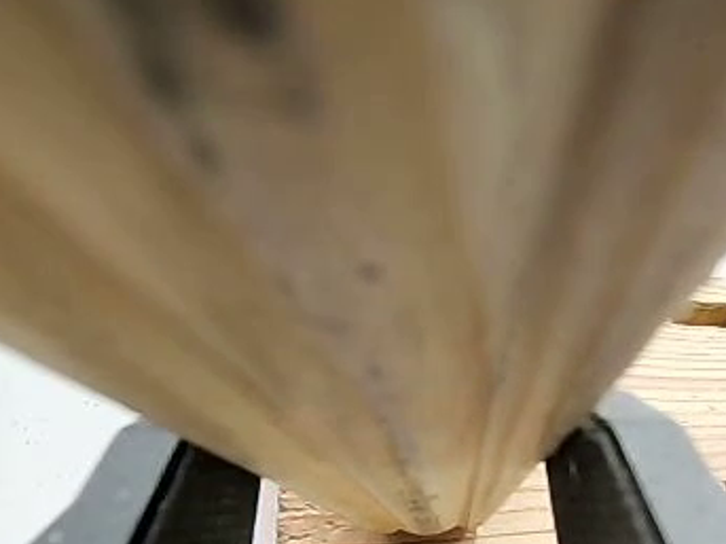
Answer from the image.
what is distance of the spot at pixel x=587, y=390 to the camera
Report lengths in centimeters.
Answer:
6.5cm
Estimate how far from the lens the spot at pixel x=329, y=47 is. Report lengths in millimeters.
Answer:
40mm
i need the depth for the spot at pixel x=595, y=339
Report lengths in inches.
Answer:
2.3in
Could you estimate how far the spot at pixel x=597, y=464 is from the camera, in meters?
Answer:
0.067m
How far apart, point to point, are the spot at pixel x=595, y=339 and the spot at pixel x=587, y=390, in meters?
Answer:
0.009m
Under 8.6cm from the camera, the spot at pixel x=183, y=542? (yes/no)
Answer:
yes
